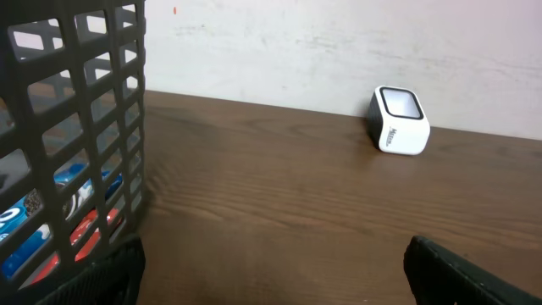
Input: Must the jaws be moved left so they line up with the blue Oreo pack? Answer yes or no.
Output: Yes.
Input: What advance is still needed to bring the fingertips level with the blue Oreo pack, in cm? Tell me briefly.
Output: Roughly 11.2 cm ahead of the tips.
